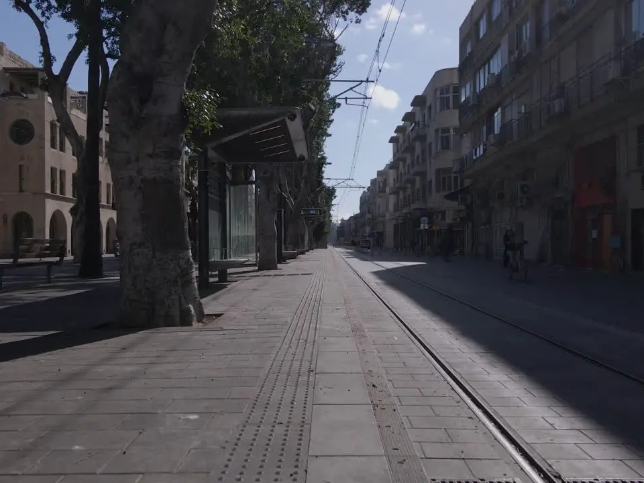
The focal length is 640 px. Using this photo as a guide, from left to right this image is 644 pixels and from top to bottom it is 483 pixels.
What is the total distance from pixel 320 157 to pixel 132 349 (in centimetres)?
4283

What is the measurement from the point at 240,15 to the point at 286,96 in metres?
8.82

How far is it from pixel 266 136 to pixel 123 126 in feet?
20.2

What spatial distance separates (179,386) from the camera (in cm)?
561

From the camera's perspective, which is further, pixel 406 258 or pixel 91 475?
pixel 406 258

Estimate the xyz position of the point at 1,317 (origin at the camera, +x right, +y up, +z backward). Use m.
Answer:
(-5.17, -1.23, -10.37)

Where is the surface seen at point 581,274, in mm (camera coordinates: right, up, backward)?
(8958, -1147, -21969)

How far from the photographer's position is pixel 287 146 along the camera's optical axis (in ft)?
52.1

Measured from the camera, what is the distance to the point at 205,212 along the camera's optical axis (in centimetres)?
1417

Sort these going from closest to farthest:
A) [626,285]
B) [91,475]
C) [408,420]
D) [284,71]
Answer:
[91,475]
[408,420]
[626,285]
[284,71]

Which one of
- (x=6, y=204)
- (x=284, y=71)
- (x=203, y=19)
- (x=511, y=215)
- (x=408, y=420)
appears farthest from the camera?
(x=6, y=204)

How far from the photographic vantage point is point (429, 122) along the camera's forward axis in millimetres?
57557

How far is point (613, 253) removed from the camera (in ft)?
74.6

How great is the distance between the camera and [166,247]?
8.81 meters

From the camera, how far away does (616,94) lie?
20106mm

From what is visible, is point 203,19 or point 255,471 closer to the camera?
point 255,471

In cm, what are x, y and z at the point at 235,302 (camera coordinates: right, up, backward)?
(-173, -122, -1274)

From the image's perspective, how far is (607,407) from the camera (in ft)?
16.8

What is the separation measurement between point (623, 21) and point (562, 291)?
11137 millimetres

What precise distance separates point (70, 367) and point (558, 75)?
25.4 m

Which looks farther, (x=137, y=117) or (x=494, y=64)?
(x=494, y=64)

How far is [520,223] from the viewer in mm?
32551

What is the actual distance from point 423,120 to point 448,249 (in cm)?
2739
